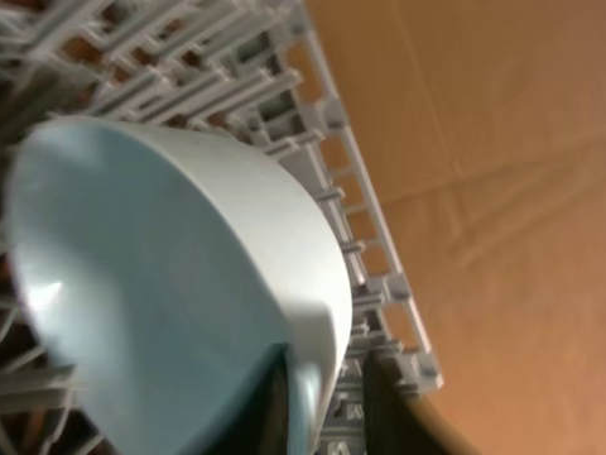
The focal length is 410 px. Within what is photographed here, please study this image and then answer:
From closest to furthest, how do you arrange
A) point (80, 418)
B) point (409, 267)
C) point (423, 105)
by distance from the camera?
point (80, 418)
point (423, 105)
point (409, 267)

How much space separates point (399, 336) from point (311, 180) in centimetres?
19.4

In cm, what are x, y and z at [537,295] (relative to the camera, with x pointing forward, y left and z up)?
(45.8, -26.9, -7.7)

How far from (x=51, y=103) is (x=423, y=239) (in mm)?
402

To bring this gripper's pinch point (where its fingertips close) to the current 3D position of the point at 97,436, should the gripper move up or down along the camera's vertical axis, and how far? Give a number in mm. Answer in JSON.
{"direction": "down", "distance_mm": 76}

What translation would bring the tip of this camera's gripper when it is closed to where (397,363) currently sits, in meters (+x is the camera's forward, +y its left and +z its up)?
(0.354, -0.101, -0.116)

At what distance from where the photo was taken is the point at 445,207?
1.564 feet

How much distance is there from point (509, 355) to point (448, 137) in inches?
10.91

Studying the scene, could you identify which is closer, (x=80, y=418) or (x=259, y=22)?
(x=80, y=418)

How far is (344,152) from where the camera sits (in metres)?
0.413

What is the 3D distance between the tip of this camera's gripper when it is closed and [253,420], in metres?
0.037

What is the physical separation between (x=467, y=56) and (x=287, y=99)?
7.70 inches

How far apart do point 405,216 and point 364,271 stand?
106 millimetres

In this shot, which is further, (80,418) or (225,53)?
(225,53)

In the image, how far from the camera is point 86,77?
0.263 meters

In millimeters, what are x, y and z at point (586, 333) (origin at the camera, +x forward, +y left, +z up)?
(446, -319, -118)

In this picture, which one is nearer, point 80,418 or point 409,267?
point 80,418

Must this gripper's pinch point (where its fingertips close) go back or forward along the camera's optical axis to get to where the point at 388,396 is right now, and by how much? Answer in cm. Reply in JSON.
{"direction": "back", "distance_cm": 2.8}

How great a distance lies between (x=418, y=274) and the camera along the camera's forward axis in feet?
1.690

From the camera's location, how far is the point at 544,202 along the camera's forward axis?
428mm

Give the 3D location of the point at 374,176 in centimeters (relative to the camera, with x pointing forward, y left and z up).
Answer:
(50.3, -8.9, 6.3)

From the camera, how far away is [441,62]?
0.434 meters

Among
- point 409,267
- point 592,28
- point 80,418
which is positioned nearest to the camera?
point 80,418

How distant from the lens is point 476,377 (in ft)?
1.708

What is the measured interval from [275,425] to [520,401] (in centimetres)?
54.9

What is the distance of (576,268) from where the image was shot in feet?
1.417

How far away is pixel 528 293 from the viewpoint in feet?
1.514
